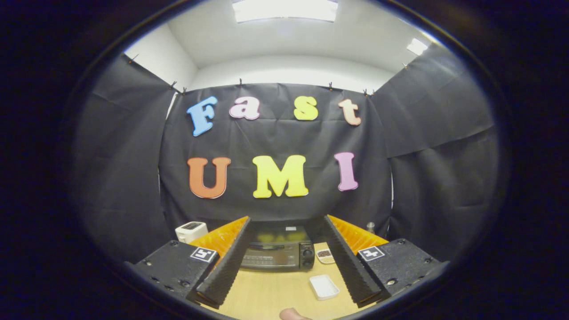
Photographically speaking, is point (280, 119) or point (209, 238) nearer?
point (209, 238)

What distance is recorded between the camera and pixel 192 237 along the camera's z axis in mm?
494

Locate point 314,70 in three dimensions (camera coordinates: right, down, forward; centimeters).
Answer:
(30.3, -125.3, 133.6)

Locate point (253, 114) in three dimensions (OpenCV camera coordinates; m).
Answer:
(-0.270, -0.412, 1.015)

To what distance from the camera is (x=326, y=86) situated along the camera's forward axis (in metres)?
1.254

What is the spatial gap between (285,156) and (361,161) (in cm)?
57.3

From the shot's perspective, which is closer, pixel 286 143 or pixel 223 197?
pixel 223 197

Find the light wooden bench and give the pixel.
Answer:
(271, 289)

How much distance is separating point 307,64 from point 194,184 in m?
1.881

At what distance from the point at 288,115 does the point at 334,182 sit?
0.667 meters

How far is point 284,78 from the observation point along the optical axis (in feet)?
4.111

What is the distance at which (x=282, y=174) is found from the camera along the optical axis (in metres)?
0.931

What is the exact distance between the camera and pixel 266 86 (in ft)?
3.615

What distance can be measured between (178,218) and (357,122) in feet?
5.497

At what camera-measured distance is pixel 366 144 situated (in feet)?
3.392

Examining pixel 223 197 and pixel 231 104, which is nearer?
pixel 223 197

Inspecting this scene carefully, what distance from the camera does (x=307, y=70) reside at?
1.326 metres

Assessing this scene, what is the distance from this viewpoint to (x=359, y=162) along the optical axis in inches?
38.70

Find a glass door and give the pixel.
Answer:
[276, 252]
